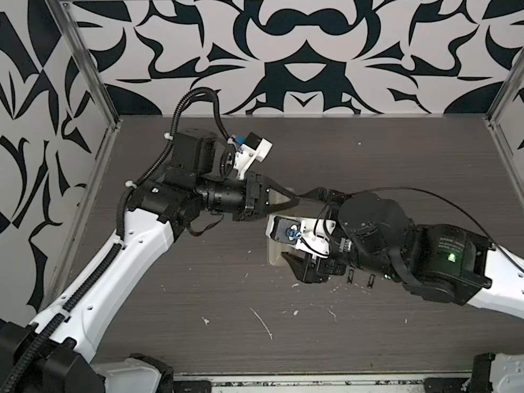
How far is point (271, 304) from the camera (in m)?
0.872
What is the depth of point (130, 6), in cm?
99.5
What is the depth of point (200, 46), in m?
1.089
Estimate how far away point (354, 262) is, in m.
0.527
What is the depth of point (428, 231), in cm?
49.6
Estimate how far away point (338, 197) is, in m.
0.600
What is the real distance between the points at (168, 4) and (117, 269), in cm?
74.0
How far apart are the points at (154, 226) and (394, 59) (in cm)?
85.5
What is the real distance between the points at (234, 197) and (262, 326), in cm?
35.9
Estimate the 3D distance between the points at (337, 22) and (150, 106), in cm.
61.8
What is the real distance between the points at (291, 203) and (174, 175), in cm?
19.9
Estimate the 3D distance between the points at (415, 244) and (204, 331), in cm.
55.2
